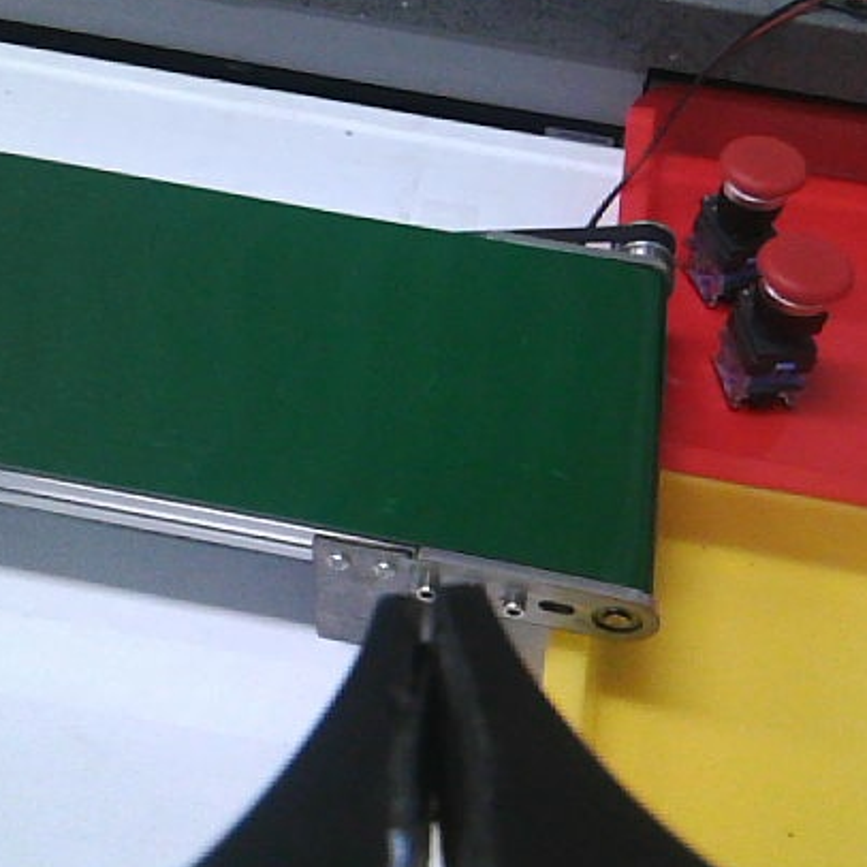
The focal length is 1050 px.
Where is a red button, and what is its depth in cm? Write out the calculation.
Pixel: (763, 167)
Opposite edges: (723, 148), (800, 186)
Size in the image = sqrt((800 - 723)**2 + (186 - 148)**2) = 86 px
Real size ~ 3.7 cm
Distance from the camera = focal length * real size / size in the image = 1050 * 3.7 / 86 = 45.2 cm
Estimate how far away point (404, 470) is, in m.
0.358
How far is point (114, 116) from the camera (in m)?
0.574
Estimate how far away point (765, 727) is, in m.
0.380
